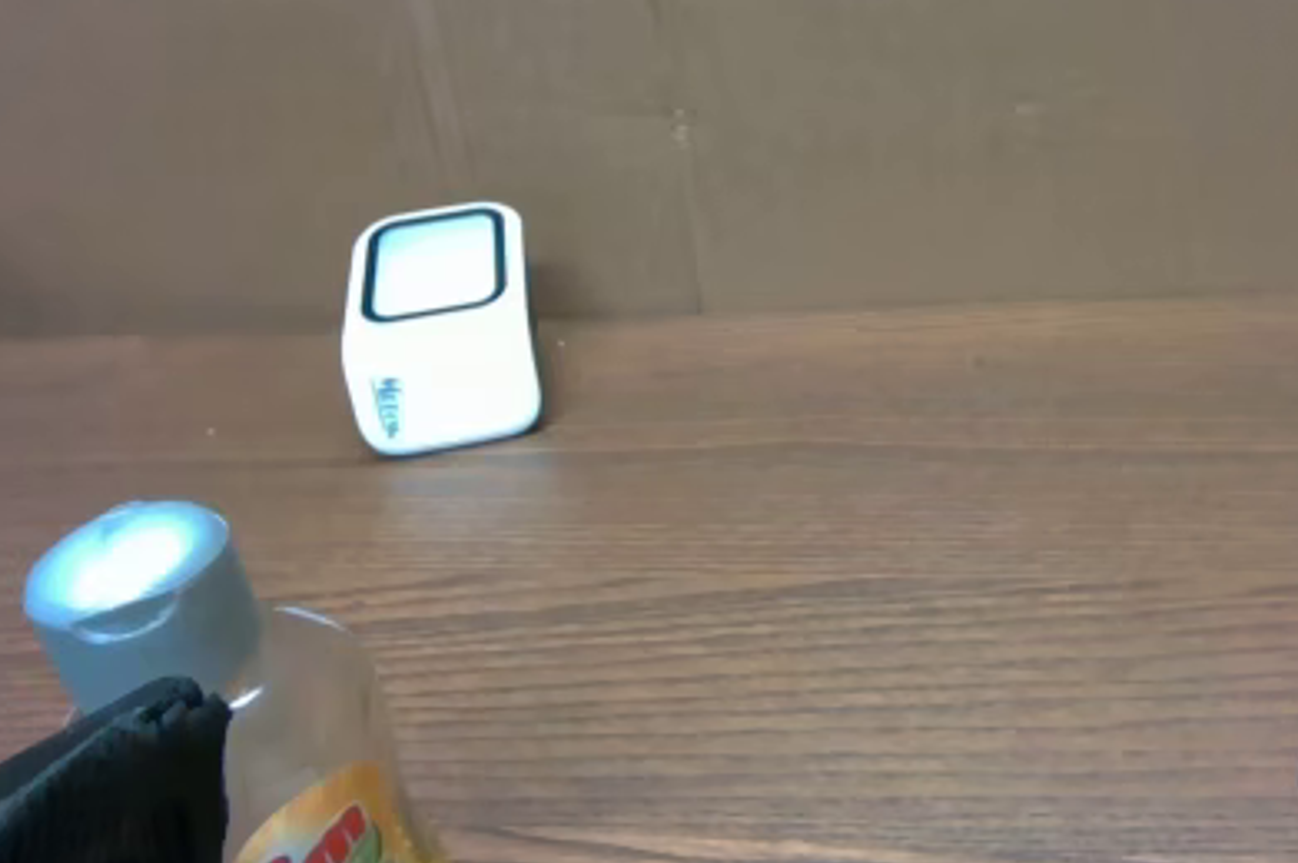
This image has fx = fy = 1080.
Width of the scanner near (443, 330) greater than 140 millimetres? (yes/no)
No.
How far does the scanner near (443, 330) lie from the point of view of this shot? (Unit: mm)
Approximately 519 millimetres.
